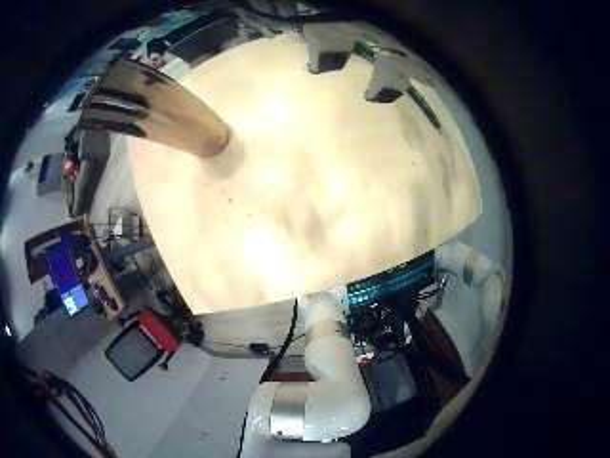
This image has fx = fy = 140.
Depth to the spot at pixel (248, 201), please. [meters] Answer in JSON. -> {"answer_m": 0.295}
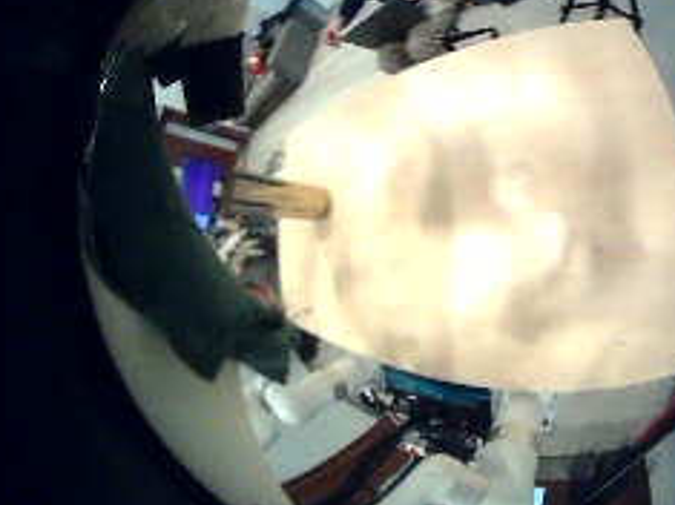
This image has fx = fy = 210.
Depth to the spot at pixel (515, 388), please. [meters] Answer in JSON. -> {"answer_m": 0.302}
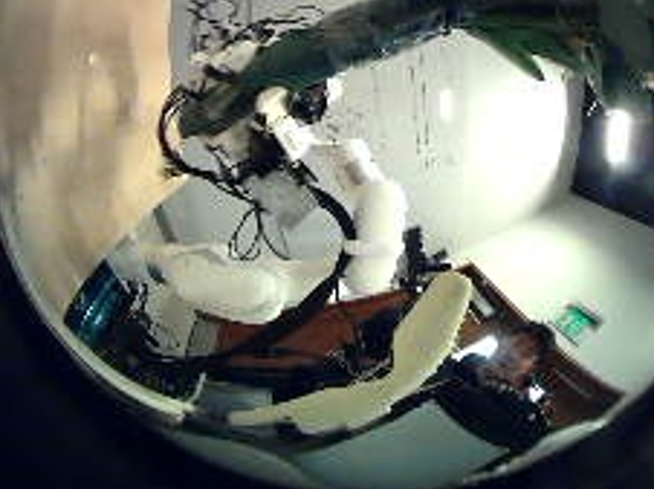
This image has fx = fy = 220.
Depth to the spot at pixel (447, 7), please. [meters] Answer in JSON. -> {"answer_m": 0.053}
